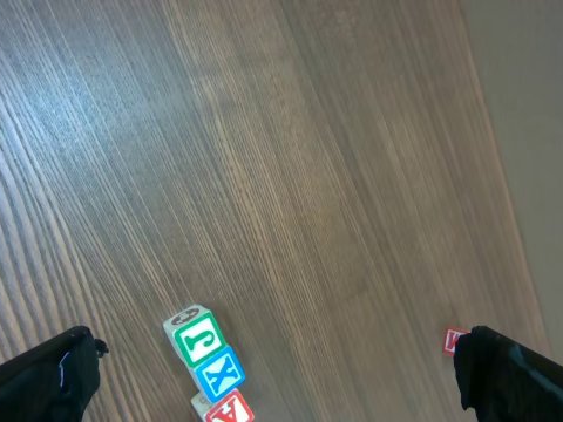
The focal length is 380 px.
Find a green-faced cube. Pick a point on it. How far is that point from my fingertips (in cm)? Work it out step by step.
Where the fingertips would meet: at (279, 346), depth ≈ 9.5 cm
Green-faced cube: at (192, 329), depth ≈ 25.8 cm
Ahead = object depth - fingertip depth = 25.8 - 9.5 = 16.3 cm
Right of the fingertips ≈ -6.0 cm
Down from the fingertips ≈ 4.6 cm
Total distance = √(ahead² + right² + down²) = √(16.3² + (-6.0)² + 4.6²) = 18.0 cm
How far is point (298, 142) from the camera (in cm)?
34.4
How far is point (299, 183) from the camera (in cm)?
34.2
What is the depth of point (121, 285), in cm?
26.4
